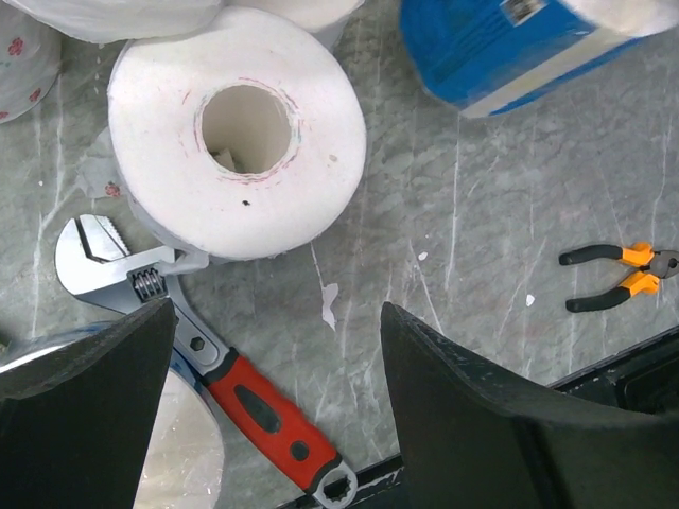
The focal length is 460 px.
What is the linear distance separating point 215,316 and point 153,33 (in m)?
0.177

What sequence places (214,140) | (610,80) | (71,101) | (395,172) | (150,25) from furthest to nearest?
1. (610,80)
2. (395,172)
3. (71,101)
4. (214,140)
5. (150,25)

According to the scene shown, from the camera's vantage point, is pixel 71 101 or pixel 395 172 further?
pixel 395 172

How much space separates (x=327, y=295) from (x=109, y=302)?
14.3 cm

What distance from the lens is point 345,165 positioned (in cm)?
20.8

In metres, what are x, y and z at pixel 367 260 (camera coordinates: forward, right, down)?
(0.339, 0.020, 0.004)

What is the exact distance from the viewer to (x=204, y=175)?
0.184 m

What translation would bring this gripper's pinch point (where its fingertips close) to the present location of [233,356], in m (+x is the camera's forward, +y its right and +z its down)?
(0.138, -0.047, 0.047)

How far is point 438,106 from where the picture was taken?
370mm

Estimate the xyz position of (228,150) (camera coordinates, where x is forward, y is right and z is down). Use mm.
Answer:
(226, -56, -53)

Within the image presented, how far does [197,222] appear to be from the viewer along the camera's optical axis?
0.182 meters

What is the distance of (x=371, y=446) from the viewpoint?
33.3 centimetres

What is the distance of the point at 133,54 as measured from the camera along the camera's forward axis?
17.5 centimetres

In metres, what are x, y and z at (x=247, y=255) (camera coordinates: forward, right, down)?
(0.190, -0.039, 0.000)

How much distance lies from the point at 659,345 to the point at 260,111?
43.2 centimetres

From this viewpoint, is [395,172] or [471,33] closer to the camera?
[471,33]

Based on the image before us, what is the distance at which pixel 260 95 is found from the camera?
0.198 metres

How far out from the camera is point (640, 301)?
0.442 m

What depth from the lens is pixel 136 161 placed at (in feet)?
0.572

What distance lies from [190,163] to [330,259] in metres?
0.160

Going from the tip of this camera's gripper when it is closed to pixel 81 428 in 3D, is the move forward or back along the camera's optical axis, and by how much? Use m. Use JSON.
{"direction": "back", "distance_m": 0.069}

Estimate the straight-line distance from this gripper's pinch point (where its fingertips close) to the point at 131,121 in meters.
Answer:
0.098

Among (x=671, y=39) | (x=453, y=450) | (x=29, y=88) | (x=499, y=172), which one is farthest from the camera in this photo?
(x=671, y=39)

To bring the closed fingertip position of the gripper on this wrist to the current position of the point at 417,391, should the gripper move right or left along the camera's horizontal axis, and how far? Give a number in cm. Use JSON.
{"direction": "right", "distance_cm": 3.9}

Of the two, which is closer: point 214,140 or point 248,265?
point 214,140

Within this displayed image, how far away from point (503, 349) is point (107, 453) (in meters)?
0.342

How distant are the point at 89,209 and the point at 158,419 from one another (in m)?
0.150
